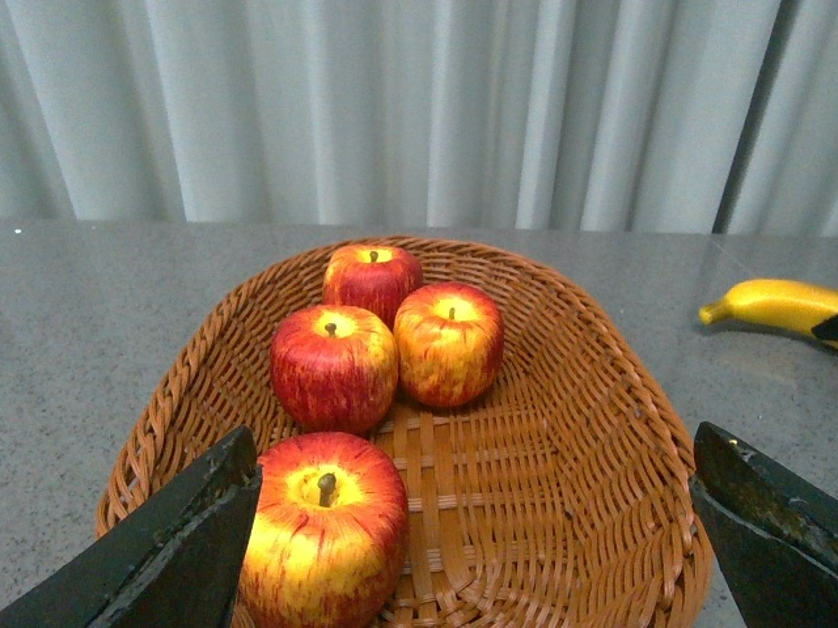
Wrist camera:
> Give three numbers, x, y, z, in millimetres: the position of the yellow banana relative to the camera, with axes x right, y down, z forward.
299, -12, 413
